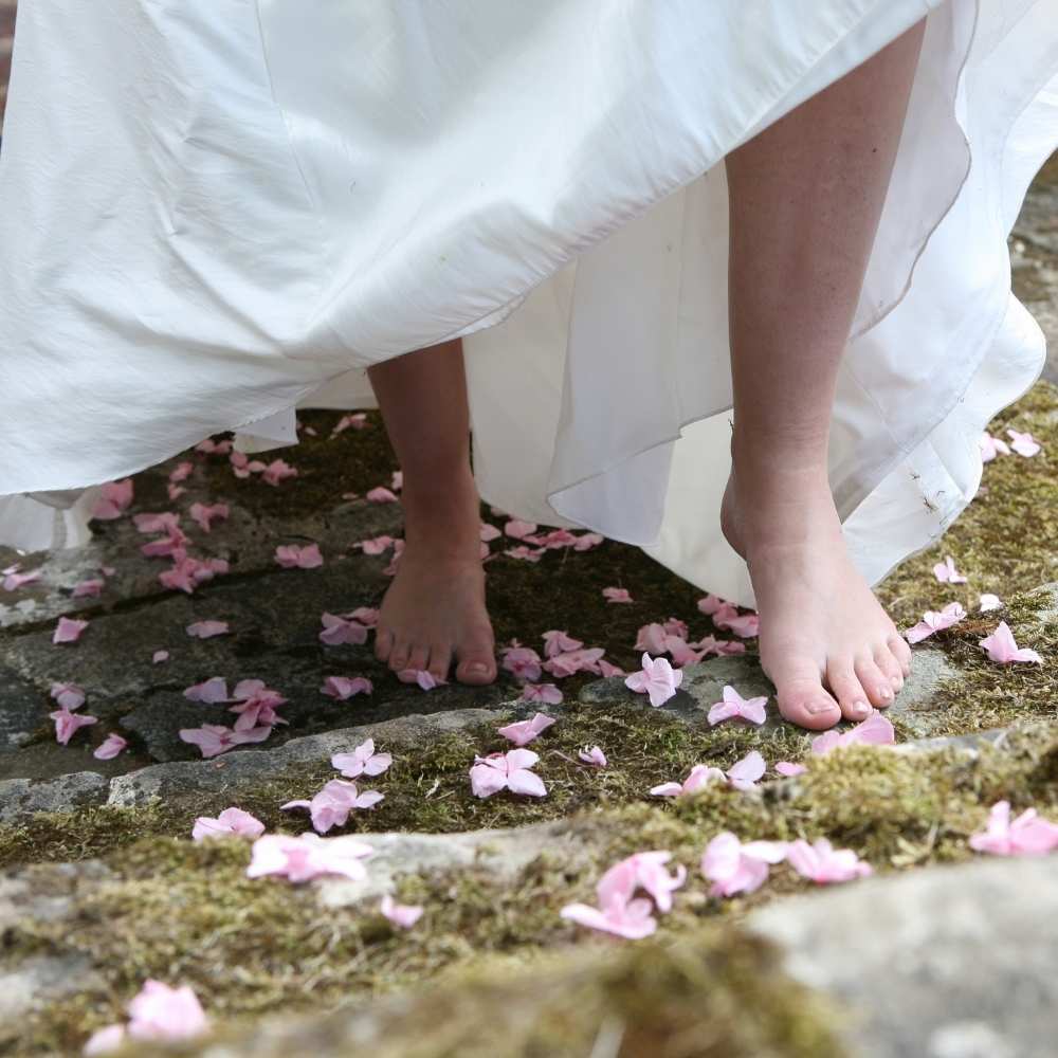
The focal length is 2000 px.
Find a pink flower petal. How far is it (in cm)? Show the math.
Location: (308, 857)
Edge pixels: (252, 856), (372, 854)
Span in the image = sqrt((372 - 252)^2 + (856 - 854)^2) = 120 px
True span: about 6.3 cm
Distance = focal length * true span / span in the image = 2000 * 6.3 / 120 = 105.0 cm
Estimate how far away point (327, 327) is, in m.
1.381
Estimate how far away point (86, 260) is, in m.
1.443
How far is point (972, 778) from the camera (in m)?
1.073
